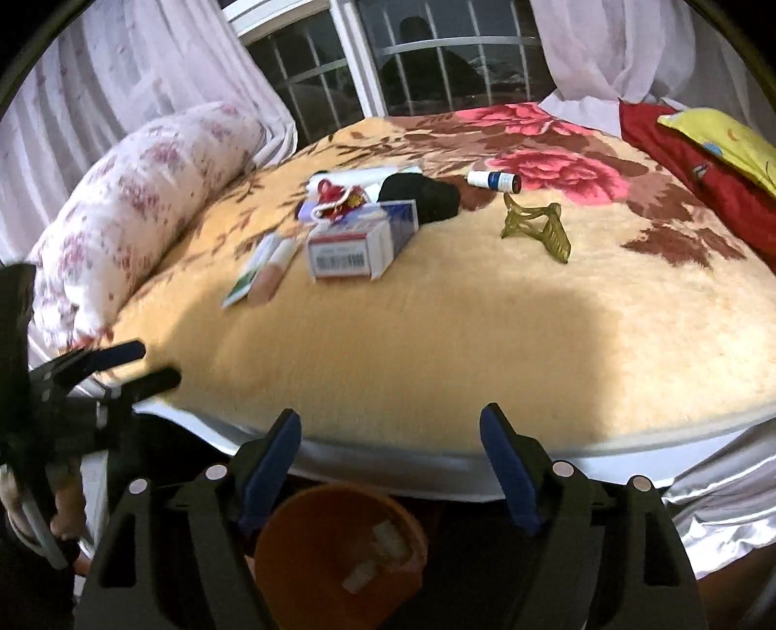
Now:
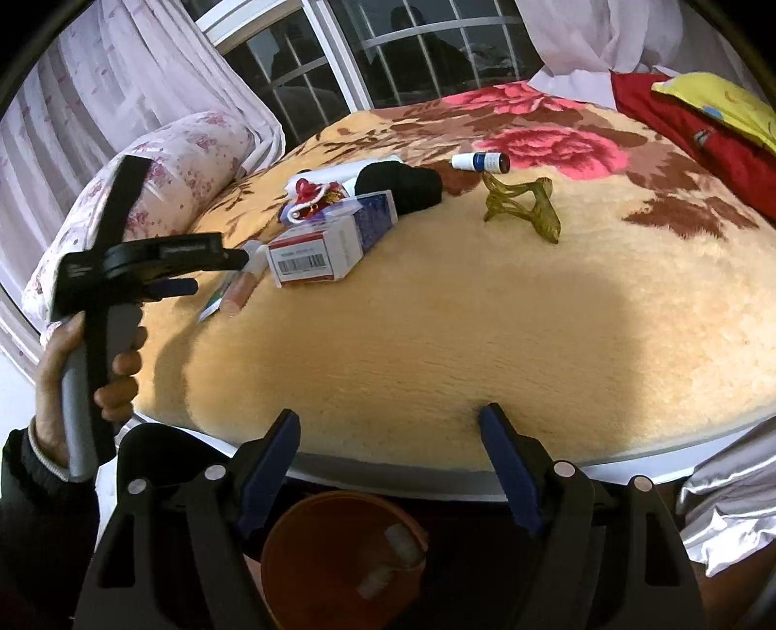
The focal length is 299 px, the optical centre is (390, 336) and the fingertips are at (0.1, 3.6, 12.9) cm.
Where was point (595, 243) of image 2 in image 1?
[597, 264]
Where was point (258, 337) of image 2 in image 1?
[290, 327]
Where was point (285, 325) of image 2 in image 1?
[319, 318]
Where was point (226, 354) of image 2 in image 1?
[258, 342]
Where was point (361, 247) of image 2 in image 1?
[393, 251]
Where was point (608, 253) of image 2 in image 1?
[608, 274]
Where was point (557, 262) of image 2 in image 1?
[565, 279]
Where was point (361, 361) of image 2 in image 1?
[387, 356]
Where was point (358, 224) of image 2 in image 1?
[391, 230]
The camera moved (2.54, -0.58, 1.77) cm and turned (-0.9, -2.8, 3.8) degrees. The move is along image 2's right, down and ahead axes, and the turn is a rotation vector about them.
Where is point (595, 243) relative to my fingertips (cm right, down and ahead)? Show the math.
Match in image 1: (597, 264)
Lens distortion: too large to triangulate
Depth ≈ 13.2 cm
Right of the camera ≈ 11.4 cm
Down from the camera ≈ -5.2 cm
Offset = (right, down, depth) − fingertips = (11.4, -5.2, 13.2) − (0.1, 3.6, 12.9) = (11.3, -8.8, 0.3) cm
Would closing now pinch that exact spot? no
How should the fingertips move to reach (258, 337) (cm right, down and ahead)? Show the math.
Match in image 1: (290, 327)
Lens distortion: too large to triangulate
Depth ≈ 17.0 cm
Right of the camera ≈ -8.1 cm
Down from the camera ≈ 0.1 cm
Offset = (right, down, depth) − fingertips = (-8.1, 0.1, 17.0) − (0.1, 3.6, 12.9) = (-8.2, -3.5, 4.1) cm
Would closing now pinch that exact spot? no
